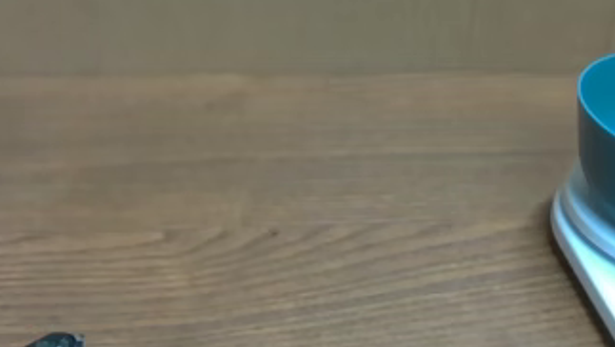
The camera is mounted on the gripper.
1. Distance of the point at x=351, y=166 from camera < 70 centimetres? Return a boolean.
True
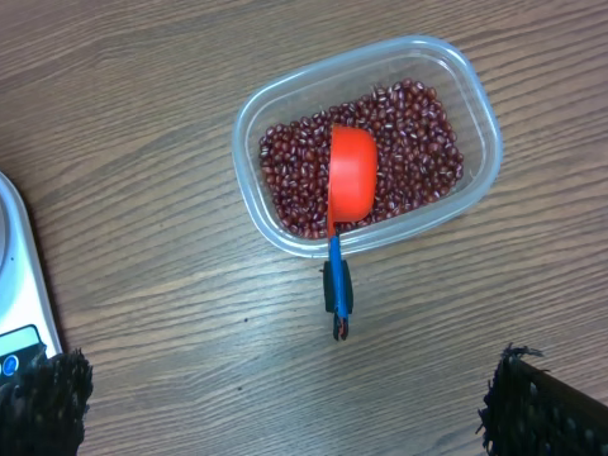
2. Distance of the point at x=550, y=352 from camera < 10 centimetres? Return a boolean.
False
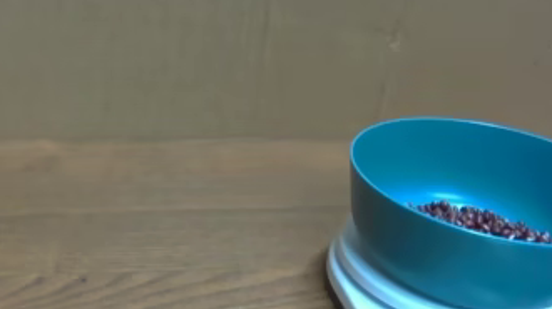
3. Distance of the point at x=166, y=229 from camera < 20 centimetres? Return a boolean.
False
